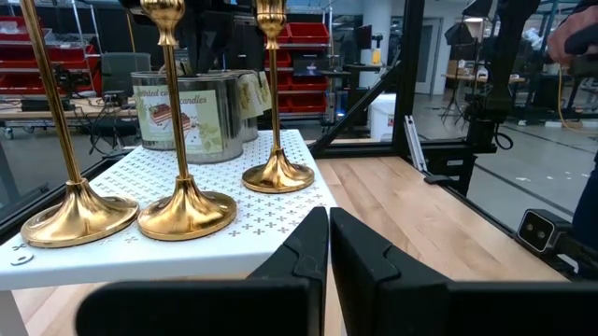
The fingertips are 188 mm off the table.
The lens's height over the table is 244 mm.
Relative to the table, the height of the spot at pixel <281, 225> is 138 mm.
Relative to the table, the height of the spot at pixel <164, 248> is 139 mm.
